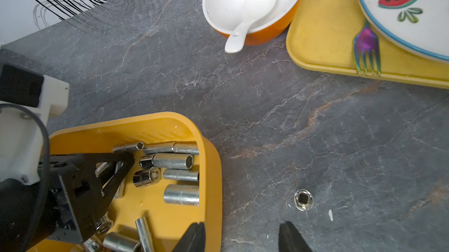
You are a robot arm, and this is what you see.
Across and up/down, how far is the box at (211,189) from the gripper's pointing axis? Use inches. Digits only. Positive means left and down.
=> [1.0, 1.4]
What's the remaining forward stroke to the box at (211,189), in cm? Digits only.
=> 6.3
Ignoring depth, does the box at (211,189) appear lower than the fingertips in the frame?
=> no
